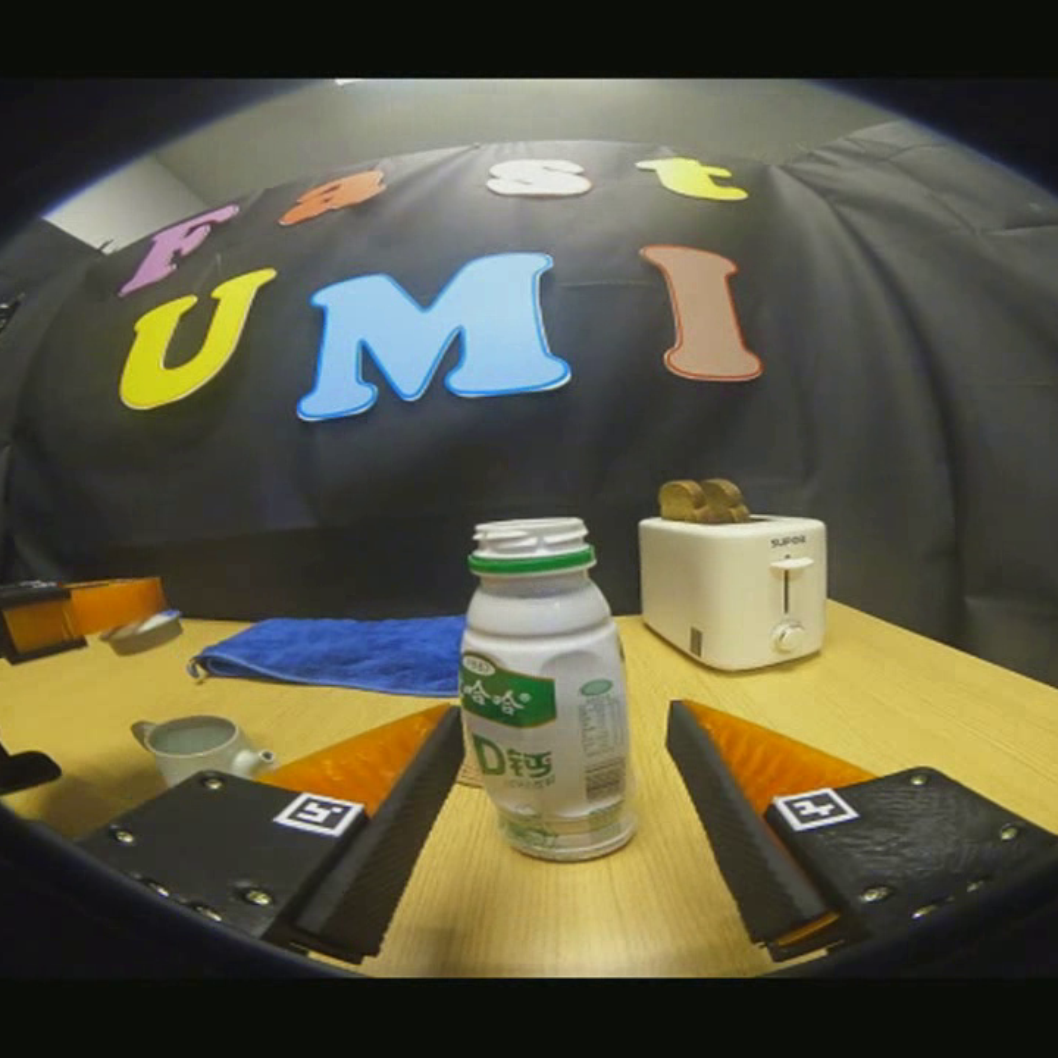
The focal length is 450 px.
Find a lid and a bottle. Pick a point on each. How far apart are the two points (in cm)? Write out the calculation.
Lid: at (535, 545), depth ≈ 14.4 cm
Bottle: at (541, 651), depth ≈ 14.1 cm
Offset across the image ≈ 3.9 cm
Depth offset = 14.4 - 14.1 = 0.3 cm
Distance = √(offset across the image² + depth offset²) = √(3.9² + 0.3²) = 3.9 cm
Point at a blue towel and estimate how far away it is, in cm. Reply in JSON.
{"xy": [372, 656], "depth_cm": 40.4}
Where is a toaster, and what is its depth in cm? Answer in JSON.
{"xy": [731, 575], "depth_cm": 32.4}
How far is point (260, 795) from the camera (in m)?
0.067
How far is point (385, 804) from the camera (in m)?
0.081
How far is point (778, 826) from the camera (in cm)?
6.3
